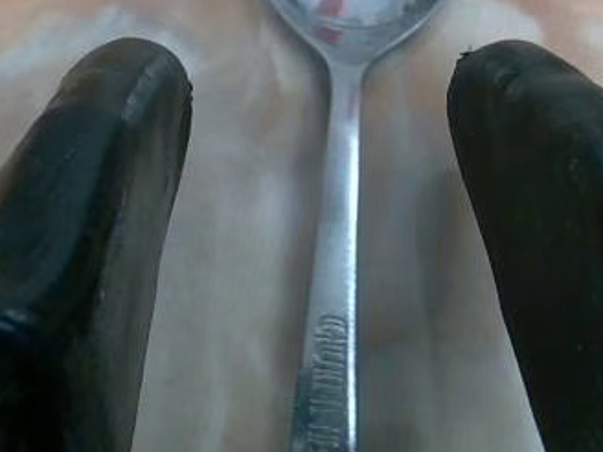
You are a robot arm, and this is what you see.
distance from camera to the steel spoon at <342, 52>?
Roughly 12.6cm.
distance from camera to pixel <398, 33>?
Roughly 12.6cm.
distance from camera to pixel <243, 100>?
Roughly 12.7cm.
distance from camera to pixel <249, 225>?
Roughly 11.8cm.
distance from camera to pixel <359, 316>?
Roughly 11.1cm.
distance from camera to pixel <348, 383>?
Roughly 10.2cm.
